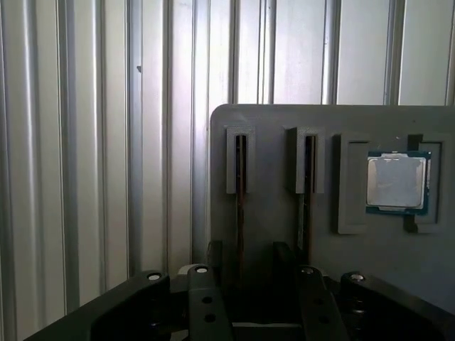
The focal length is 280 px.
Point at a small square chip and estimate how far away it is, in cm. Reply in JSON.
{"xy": [399, 174], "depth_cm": 15.9}
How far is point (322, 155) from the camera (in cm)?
14.4
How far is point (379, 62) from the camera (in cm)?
17.0
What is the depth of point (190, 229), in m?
0.176
